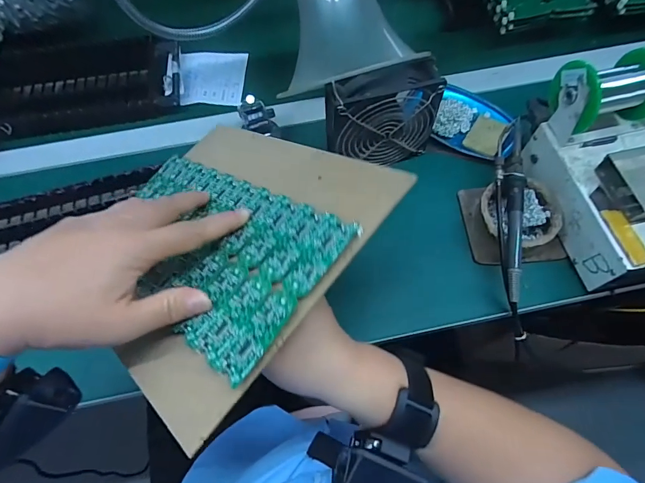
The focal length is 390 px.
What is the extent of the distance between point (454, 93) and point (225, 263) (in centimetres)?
39.2

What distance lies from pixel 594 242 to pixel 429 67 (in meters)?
0.24

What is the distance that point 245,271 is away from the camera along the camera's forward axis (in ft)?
0.92

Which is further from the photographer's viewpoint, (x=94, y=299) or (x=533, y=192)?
(x=533, y=192)

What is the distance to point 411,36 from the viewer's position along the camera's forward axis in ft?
2.15

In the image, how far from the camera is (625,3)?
1.756 feet

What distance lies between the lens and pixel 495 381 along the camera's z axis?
121.0cm

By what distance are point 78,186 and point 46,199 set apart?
0.137 feet

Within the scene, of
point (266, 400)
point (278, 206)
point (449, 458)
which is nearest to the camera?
point (278, 206)

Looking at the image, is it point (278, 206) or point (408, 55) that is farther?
point (408, 55)

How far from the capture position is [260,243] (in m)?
0.29

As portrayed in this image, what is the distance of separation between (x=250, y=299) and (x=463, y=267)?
0.29m

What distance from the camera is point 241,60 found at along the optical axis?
1.929 ft

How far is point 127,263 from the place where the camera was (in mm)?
246

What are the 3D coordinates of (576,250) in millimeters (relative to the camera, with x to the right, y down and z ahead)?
(269, 10, 417)

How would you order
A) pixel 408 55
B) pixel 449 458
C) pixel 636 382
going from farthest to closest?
pixel 636 382 → pixel 408 55 → pixel 449 458

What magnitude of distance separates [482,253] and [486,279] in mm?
35

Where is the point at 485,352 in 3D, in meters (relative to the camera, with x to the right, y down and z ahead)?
(0.494, 0.336, 1.191)

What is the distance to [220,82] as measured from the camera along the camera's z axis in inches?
22.43

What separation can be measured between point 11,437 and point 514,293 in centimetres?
41.8

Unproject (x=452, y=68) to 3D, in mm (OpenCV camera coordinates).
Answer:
(215, -286, 648)

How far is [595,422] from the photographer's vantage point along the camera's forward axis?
1156mm

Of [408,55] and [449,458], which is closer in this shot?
[449,458]
